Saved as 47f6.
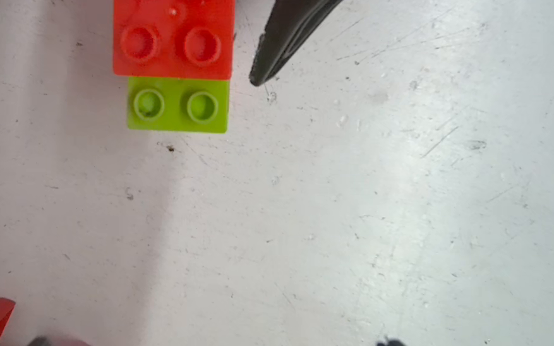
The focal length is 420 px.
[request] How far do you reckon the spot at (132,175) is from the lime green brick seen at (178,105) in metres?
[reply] 0.091
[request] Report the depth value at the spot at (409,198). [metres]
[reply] 0.221
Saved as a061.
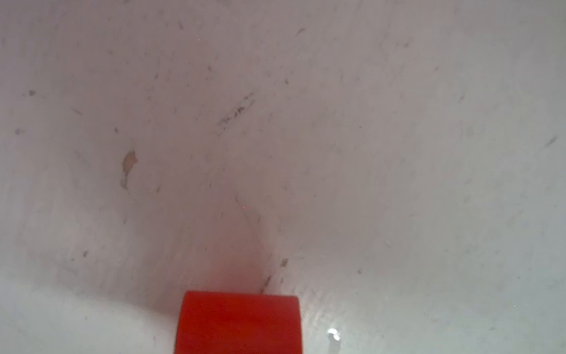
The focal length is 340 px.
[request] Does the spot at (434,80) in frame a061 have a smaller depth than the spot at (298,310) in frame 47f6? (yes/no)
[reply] yes
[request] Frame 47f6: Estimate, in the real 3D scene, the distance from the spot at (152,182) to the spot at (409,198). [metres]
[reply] 0.125
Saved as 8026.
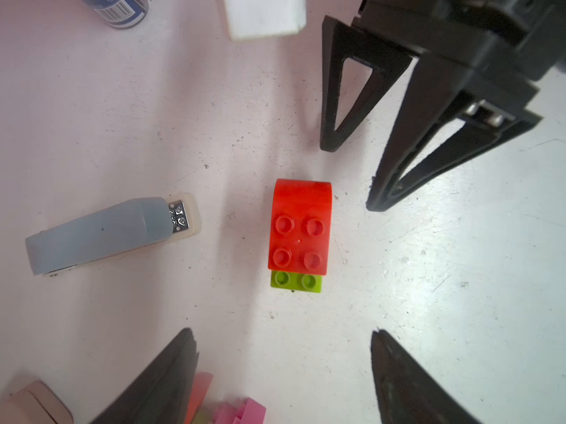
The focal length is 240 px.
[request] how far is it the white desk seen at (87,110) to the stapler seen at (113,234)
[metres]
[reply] 0.158
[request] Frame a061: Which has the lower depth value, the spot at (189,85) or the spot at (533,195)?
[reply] spot at (189,85)
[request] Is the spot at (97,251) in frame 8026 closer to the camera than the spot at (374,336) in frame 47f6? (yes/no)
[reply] yes
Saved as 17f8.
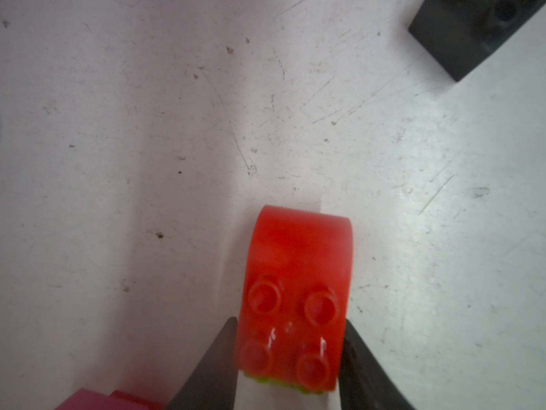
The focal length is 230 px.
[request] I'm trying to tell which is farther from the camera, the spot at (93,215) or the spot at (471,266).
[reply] spot at (93,215)
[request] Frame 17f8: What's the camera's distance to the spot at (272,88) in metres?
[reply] 0.107
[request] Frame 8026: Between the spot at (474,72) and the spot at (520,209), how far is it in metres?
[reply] 0.180
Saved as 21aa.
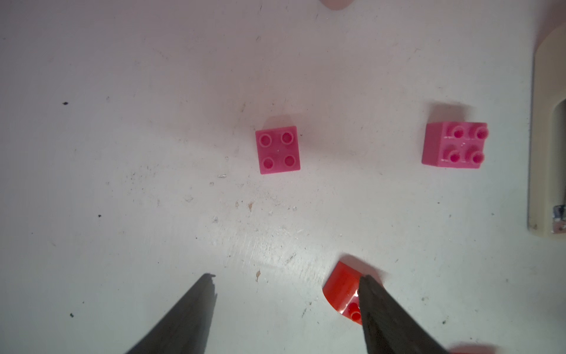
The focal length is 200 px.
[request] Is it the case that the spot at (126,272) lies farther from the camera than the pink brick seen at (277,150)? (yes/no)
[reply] yes
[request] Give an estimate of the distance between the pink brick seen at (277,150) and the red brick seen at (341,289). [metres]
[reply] 0.125
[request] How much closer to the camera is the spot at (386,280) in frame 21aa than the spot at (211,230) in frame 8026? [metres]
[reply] 0.049
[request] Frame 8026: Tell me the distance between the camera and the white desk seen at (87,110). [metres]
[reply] 0.246
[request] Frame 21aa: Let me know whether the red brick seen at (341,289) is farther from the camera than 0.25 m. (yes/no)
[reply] no
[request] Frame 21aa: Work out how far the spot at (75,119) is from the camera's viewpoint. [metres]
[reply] 0.170
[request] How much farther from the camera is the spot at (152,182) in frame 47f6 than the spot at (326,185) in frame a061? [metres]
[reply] 0.099
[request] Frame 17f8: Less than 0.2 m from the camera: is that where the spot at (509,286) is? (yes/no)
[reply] yes
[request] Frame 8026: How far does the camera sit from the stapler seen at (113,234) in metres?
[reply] 0.177
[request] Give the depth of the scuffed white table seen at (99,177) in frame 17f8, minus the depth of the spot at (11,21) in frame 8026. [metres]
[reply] -0.135
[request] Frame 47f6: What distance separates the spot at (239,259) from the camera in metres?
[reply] 0.218
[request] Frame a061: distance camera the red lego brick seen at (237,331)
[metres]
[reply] 0.081
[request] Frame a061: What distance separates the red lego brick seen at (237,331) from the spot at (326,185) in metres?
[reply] 0.048
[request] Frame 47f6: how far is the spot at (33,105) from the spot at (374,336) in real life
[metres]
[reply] 0.201
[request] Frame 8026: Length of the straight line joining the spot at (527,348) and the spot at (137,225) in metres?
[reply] 0.325
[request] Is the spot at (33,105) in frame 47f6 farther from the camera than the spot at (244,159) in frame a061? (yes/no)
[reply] yes
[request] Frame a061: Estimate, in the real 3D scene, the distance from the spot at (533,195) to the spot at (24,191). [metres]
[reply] 0.155
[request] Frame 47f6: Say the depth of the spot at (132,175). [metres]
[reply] 0.204
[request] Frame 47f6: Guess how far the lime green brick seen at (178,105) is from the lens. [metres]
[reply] 0.126
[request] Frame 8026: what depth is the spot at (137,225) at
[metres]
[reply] 0.171
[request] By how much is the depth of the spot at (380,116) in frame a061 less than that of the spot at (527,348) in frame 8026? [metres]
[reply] 0.096
